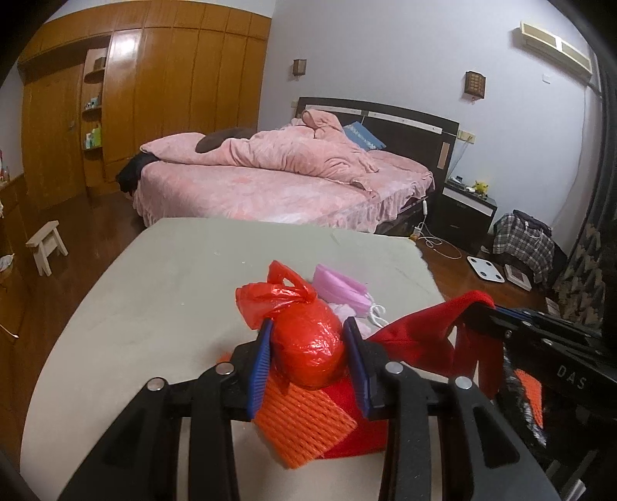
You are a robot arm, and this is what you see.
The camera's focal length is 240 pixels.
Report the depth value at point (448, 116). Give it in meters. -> 1.592
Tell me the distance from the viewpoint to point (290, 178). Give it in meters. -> 0.983
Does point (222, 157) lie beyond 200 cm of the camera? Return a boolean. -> false
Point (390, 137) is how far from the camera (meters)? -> 2.000
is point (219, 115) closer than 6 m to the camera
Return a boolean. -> true
